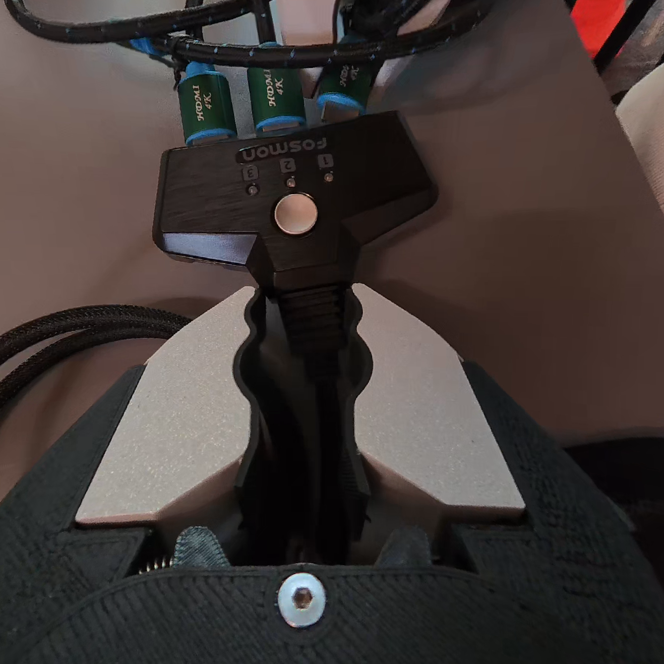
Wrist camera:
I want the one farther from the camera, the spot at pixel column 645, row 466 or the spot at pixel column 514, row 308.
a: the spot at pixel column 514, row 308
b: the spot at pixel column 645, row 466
a: the spot at pixel column 514, row 308
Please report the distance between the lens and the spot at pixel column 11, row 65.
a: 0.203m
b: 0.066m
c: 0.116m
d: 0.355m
a: 0.203m
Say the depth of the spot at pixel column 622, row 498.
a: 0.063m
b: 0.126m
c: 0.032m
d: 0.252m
b: 0.126m
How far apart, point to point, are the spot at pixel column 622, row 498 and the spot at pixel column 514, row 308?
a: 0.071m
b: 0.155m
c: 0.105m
a: 0.071m
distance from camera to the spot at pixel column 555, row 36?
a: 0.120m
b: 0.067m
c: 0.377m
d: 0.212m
d: 0.212m
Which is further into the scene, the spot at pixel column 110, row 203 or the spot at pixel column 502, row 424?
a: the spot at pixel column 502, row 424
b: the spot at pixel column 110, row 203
b: the spot at pixel column 110, row 203
